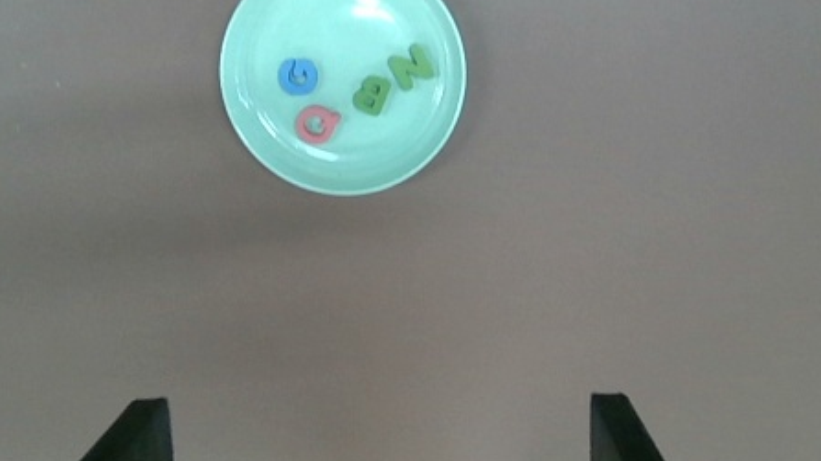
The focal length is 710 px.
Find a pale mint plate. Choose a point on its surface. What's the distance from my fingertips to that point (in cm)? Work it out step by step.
Where the fingertips would meet: at (381, 408), depth ≈ 16.4 cm
Pale mint plate: at (344, 54), depth ≈ 59.4 cm
Forward = object depth - fingertip depth = 59.4 - 16.4 = 43.0 cm
Right of the fingertips ≈ -5.9 cm
Down from the fingertips ≈ -14.0 cm
Straight-line distance = √(forward² + right² + down²) = √(43.0² + (-5.9)² + (-14.0)²) = 45.6 cm
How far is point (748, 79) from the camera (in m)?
0.607
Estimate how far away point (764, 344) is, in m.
0.657
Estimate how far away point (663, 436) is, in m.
0.675
